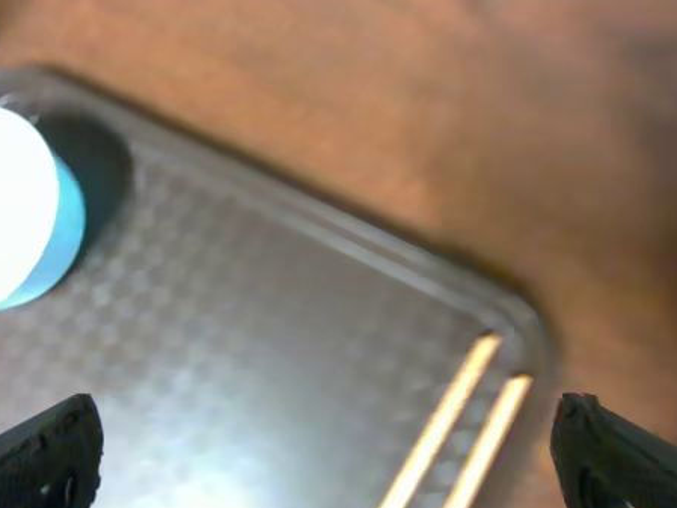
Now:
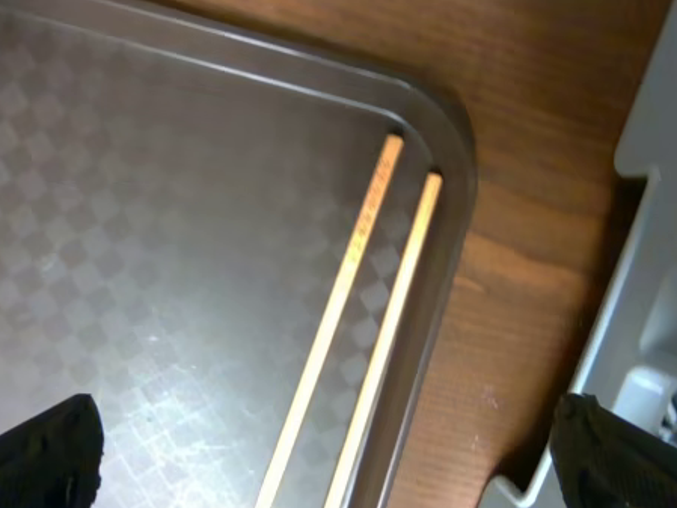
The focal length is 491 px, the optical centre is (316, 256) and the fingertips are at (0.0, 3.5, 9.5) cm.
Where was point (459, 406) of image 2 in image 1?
out of view
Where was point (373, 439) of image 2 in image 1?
out of view
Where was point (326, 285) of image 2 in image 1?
[405, 451]
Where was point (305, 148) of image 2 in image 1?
[408, 329]
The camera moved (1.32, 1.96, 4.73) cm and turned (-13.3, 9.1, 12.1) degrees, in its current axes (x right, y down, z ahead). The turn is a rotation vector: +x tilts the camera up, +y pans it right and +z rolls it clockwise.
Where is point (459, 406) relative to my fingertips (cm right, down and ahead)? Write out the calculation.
Match in image 1: out of view, so can't triangulate
Estimated depth ≈ 23.3 cm
Right of the camera = (x − centre x) × depth / focal length = (459 − 316) × 23.3 / 491 = 6.8 cm
Down from the camera = (y − centre y) × depth / focal length = (406 − 256) × 23.3 / 491 = 7.1 cm
Offset = (right, down, depth) − fingertips = (6.8, 7.1, 23.3) − (0.0, 3.5, 9.5) = (6.8, 3.6, 13.8) cm
Would closing now pinch that exact spot? no
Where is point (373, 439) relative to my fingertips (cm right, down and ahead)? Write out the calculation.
Match in image 1: out of view, so can't triangulate
Estimated depth ≈ 23.4 cm
Right of the camera = (x − centre x) × depth / focal length = (373 − 316) × 23.4 / 491 = 2.7 cm
Down from the camera = (y − centre y) × depth / focal length = (439 − 256) × 23.4 / 491 = 8.7 cm
Offset = (right, down, depth) − fingertips = (2.7, 8.7, 23.4) − (0.0, 3.5, 9.5) = (2.7, 5.2, 13.9) cm
Would closing now pinch that exact spot? no
